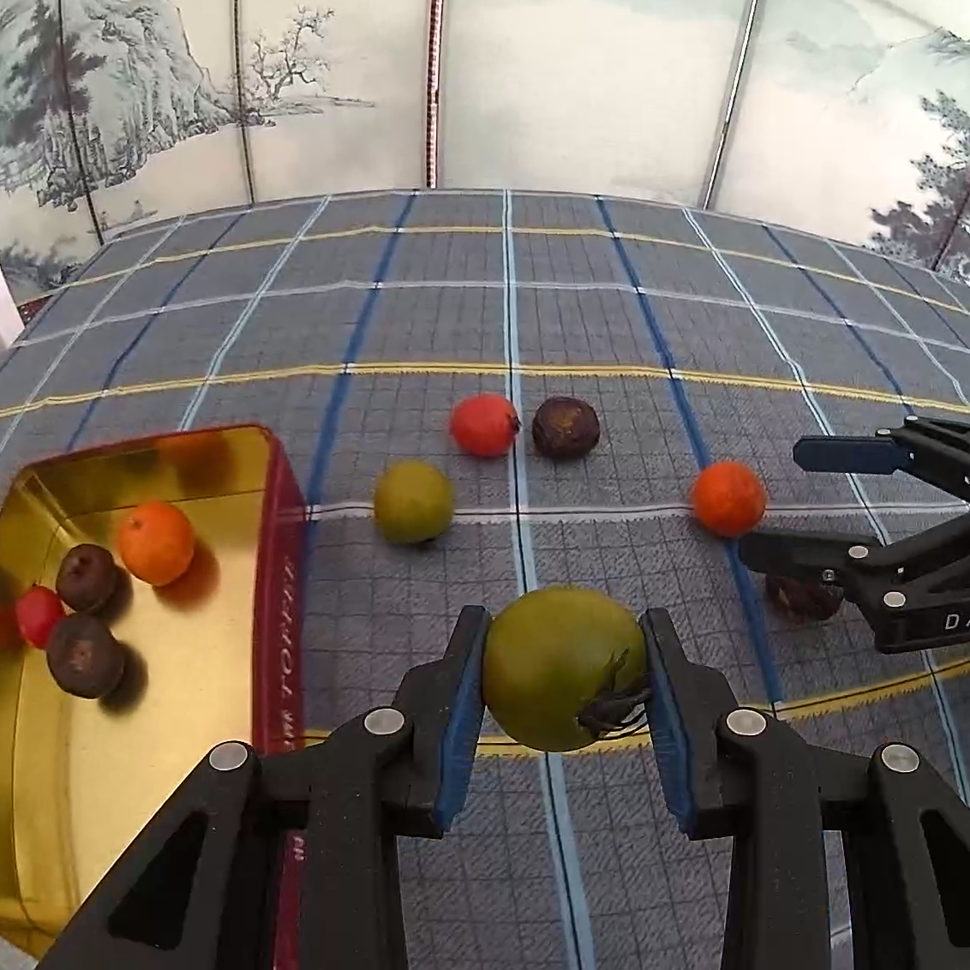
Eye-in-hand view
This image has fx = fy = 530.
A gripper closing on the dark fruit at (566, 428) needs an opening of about three centimetres.
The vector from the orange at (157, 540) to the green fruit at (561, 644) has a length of twenty centimetres.
